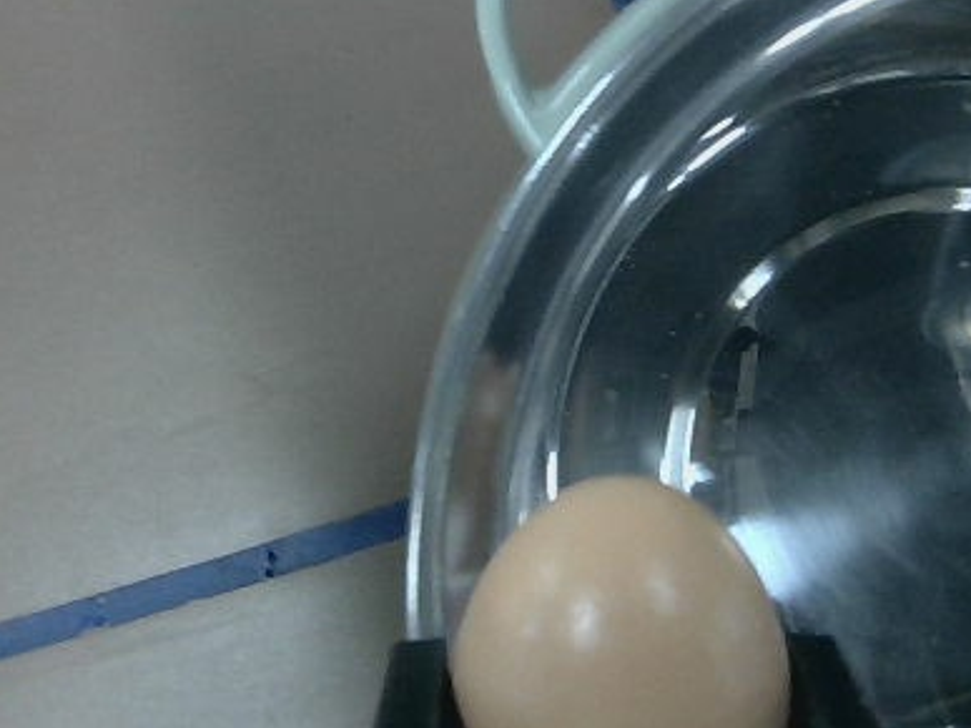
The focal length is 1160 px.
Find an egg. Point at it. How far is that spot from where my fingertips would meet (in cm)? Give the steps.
Where the fingertips would meet: at (611, 713), depth ≈ 16.0 cm
Egg: at (618, 661), depth ≈ 13.7 cm
Forward = object depth - fingertip depth = 13.7 - 16.0 = -2.3 cm
Right of the fingertips ≈ -0.1 cm
Down from the fingertips ≈ -1.4 cm
Distance = √(forward² + right² + down²) = √((-2.3)² + (-0.1)² + (-1.4)²) = 2.7 cm
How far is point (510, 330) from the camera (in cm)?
19.9
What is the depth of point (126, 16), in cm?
31.3
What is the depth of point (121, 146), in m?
0.314
